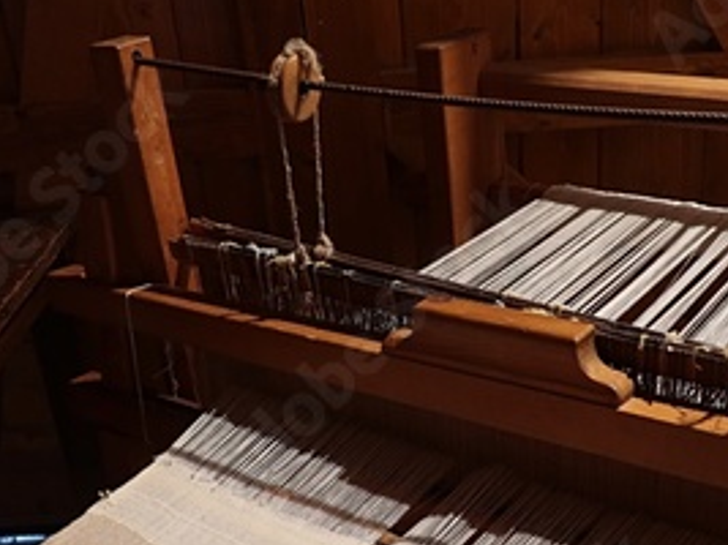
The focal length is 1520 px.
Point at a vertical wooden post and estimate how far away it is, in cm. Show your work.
Location: (137, 164)
Edge pixels: (121, 39), (154, 282)
Span in pixels = sqrt((154 - 121)**2 + (282 - 39)**2) = 245 px
Real span ~ 26.2 cm
Distance = focal length * real span / span in pixels = 1520 * 26.2 / 245 = 162.5 cm
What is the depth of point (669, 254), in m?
1.56
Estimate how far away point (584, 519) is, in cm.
142.2
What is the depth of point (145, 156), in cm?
161.6
